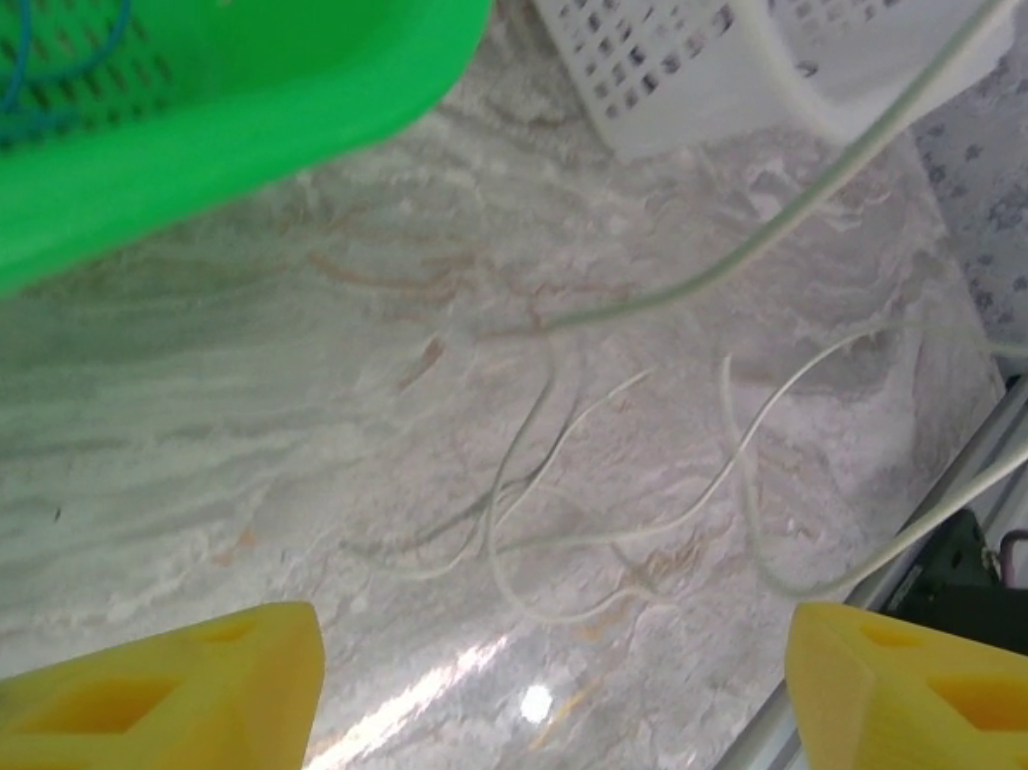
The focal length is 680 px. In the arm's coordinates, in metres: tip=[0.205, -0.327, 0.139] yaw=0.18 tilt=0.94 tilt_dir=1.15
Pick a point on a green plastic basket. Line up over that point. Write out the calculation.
Green plastic basket: at (384, 38)
Going straight down, the gripper lands at: (286, 611)
Offset right in the image ≈ -0.021 m, after correcting for the viewing angle (in raw pixels, the point is right of the landing spot)
Offset up in the image ≈ 0.109 m
Image right, in the arm's axes = (cos(yaw), sin(yaw)) = (cos(0.18), sin(0.18)) = (0.984, 0.179)
Image up, in the arm's axes = (-sin(yaw), cos(yaw)) = (-0.179, 0.984)
Move = offset right × image right + offset up × image up = -0.021 × (0.984, 0.179) + 0.109 × (-0.179, 0.984) = (-0.040, 0.103) m
Goal = tip + move = (0.205, -0.327) + (-0.040, 0.103) = (0.165, -0.224) m
Distance to move = √((-0.040)² + 0.103²) = 0.110 m
Lined up to begin with (within 0.02 m)? 0.110 ≥ 0.02, so no
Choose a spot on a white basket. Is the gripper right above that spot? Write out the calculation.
White basket: at (821, 49)
Going straight down, the gripper lands at: (286, 611)
Offset right in the image ≈ 0.262 m
Offset up in the image ≈ 0.304 m
Image right, in the arm's axes = (cos(yaw), sin(yaw)) = (cos(0.18), sin(0.18)) = (0.984, 0.179)
Image up, in the arm's axes = (-sin(yaw), cos(yaw)) = (-0.179, 0.984)
Move = offset right × image right + offset up × image up = 0.262 × (0.984, 0.179) + 0.304 × (-0.179, 0.984) = (0.203, 0.346) m
Goal = tip + move = (0.205, -0.327) + (0.203, 0.346) = (0.408, 0.019) m
Distance to move = √(0.203² + 0.346²) = 0.401 m
Lined up (within 0.02 m)? 0.401 ≥ 0.02, so no
